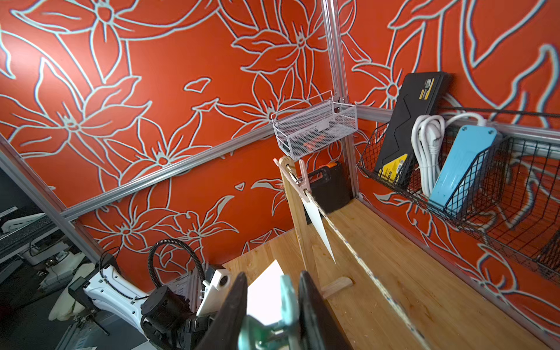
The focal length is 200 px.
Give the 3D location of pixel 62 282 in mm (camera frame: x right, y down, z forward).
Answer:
(-1118, 554, 1033)

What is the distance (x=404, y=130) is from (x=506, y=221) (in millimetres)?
269

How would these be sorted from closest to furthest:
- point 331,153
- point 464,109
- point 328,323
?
point 328,323
point 464,109
point 331,153

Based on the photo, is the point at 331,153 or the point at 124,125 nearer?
the point at 124,125

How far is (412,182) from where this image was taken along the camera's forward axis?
0.462 metres

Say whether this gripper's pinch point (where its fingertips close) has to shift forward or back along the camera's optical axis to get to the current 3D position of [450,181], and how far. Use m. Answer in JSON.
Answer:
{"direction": "forward", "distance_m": 0.267}

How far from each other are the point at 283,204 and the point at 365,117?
458 mm

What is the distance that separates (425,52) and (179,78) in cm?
64.7

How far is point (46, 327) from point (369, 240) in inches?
55.91

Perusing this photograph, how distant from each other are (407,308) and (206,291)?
50.5 cm

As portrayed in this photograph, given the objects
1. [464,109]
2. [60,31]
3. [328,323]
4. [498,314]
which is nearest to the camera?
[328,323]

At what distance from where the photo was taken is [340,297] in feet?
1.886

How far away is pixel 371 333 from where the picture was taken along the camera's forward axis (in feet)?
1.593

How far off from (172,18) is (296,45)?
14.99 inches

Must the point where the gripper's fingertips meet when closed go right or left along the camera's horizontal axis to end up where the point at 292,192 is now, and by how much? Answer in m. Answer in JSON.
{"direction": "right", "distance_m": 0.036}

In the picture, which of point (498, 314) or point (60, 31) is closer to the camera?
point (498, 314)

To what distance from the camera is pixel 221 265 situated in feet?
2.792

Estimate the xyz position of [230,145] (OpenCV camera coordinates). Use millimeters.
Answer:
(-156, -82, 698)

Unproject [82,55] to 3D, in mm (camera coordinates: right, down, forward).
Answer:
(-509, -285, 521)

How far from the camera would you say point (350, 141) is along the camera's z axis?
0.822 metres

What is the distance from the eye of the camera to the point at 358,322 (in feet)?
1.684

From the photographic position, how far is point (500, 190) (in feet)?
1.287

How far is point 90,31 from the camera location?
0.508 meters

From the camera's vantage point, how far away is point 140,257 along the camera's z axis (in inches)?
29.90

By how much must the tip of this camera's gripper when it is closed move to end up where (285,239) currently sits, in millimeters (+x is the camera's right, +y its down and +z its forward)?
(48, 221, 733)

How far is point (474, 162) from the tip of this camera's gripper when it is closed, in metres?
0.397

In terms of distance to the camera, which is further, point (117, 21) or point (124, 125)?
point (124, 125)
